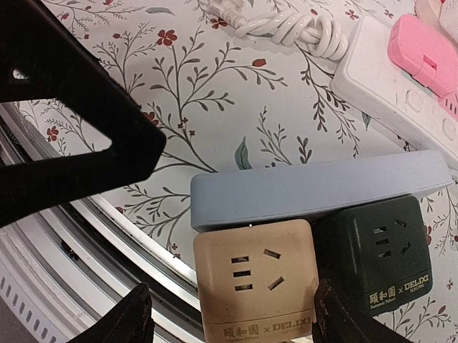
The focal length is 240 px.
Question: If this photo were flipped left-to-right, would the pale blue power strip at (242, 198) appear to the left or right of the white power strip at (368, 80)?
Answer: Right

Question: Reading the image from its right edge, does the white power strip at (368, 80) come later than the pale blue power strip at (242, 198)?
Answer: No

